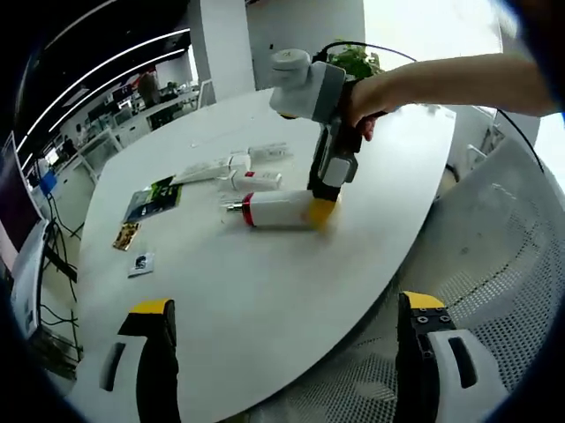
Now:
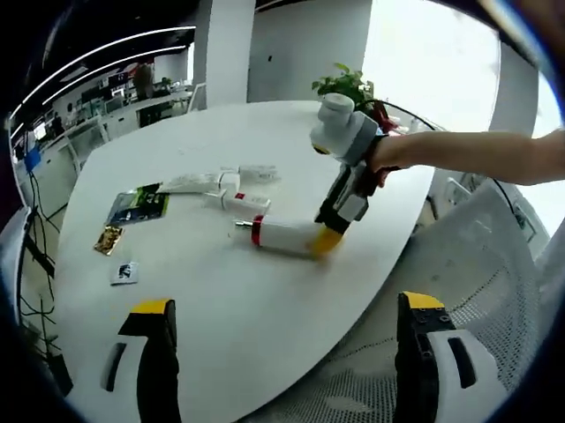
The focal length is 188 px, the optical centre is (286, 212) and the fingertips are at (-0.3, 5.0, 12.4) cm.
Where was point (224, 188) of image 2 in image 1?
[234, 169]
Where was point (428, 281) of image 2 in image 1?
[457, 255]
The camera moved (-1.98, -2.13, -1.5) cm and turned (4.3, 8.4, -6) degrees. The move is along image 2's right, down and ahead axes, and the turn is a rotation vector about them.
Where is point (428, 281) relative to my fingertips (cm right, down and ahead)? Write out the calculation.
Same point in image 1: (457, 255)
Lens distortion: too large to triangulate
Depth by eye ≈ 18.0 cm
Right of the camera ≈ 18.6 cm
Down from the camera ≈ 9.1 cm
Offset = (right, down, depth) - fingertips = (18.6, 9.1, 18.0) - (-0.3, 5.0, 12.4) = (18.9, 4.1, 5.6) cm
Would closing now pinch that exact spot? no
